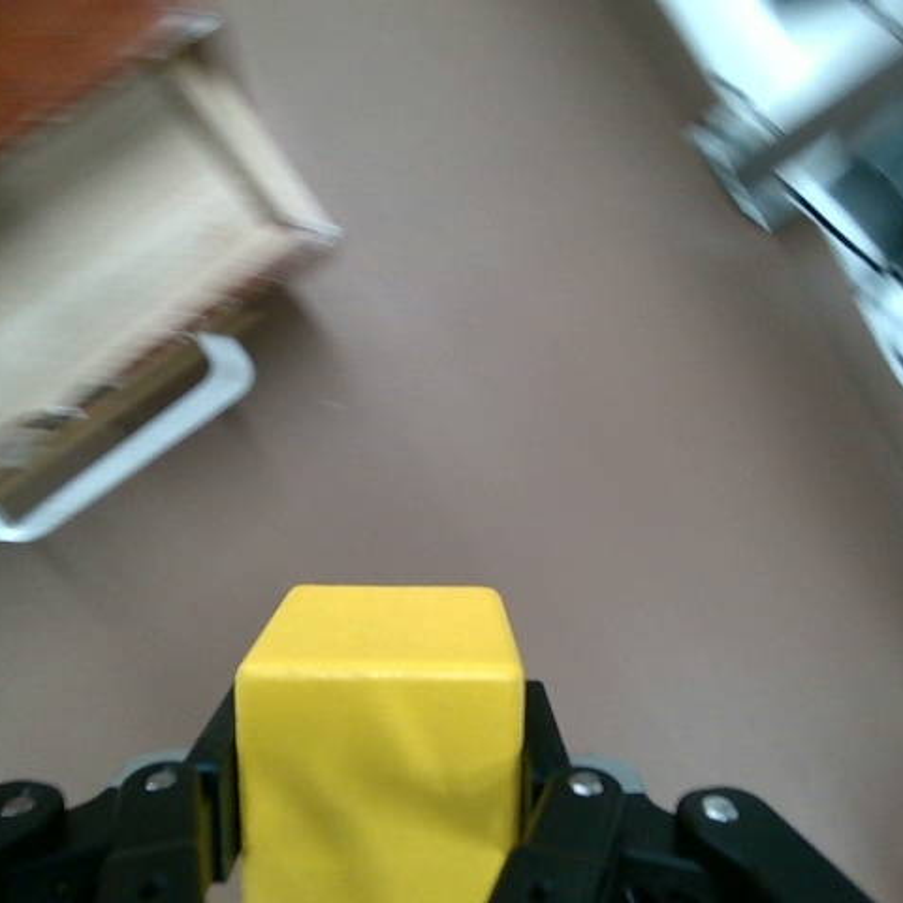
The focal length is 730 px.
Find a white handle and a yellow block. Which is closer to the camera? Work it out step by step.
White handle: pixel (226, 380), depth ≈ 40.9 cm
Yellow block: pixel (382, 695), depth ≈ 12.4 cm
Depths: 12.4 < 40.9
Closer: yellow block
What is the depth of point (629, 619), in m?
0.600
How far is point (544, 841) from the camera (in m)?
0.098
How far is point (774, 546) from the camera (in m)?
0.615
